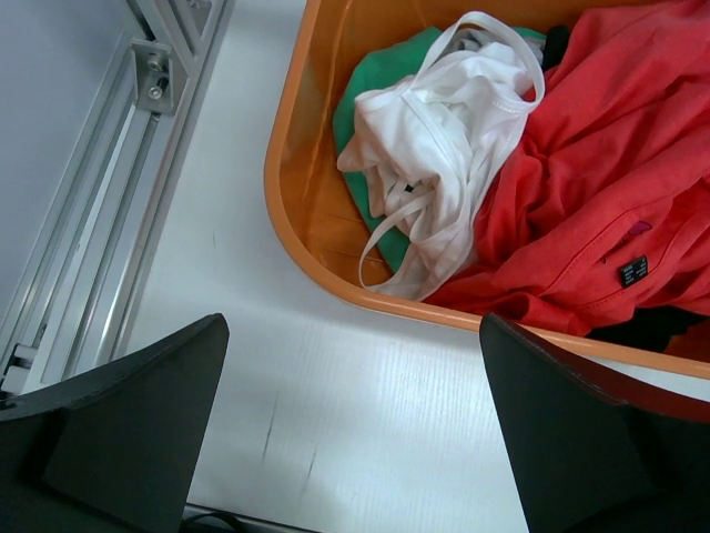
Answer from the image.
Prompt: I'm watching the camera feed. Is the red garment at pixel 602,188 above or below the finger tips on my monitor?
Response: Above.

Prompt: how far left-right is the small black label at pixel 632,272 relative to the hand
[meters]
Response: 0.15 m right.

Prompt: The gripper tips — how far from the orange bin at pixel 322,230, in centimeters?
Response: 24 cm.

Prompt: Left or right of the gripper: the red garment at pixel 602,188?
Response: Right.

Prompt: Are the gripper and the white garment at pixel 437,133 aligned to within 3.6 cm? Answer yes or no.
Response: No.

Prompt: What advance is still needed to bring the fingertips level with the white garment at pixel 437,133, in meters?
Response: 0.16 m.

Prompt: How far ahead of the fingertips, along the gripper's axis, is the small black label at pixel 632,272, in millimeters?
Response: 67 mm.

